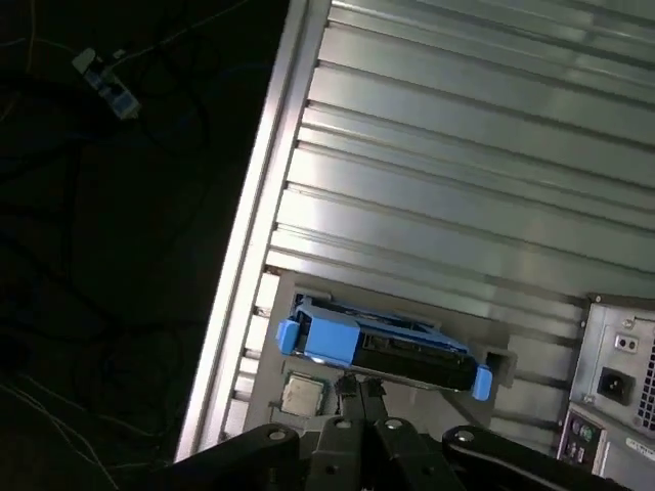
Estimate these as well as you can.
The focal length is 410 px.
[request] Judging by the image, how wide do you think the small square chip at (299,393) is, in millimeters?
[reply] about 34 mm
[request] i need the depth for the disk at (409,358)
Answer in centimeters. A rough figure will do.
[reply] about 22 cm
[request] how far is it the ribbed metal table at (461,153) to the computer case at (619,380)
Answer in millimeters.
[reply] about 232 mm
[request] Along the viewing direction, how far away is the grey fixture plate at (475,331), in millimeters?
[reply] about 368 mm
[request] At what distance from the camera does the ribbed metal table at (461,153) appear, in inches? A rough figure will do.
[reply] about 15 in
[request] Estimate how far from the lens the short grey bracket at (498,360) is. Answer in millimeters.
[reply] about 341 mm
